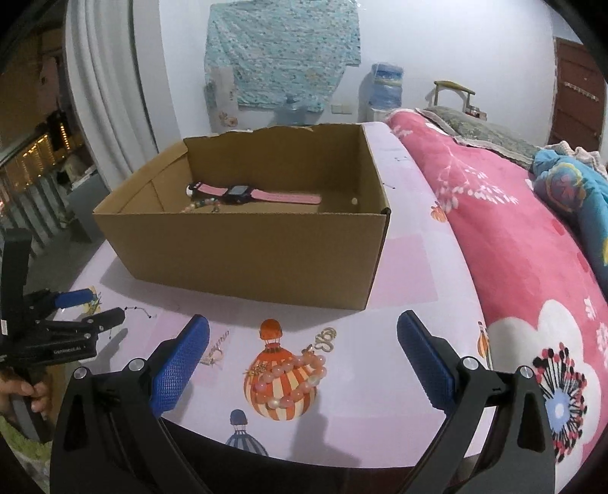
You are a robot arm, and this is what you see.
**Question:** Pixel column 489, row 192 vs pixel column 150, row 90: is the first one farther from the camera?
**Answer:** no

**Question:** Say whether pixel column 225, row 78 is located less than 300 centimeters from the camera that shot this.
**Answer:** yes

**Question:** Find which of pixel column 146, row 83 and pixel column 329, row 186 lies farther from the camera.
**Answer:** pixel column 146, row 83

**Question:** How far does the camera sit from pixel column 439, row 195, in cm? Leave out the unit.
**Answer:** 33.4

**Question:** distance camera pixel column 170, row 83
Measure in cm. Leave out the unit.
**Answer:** 115.5

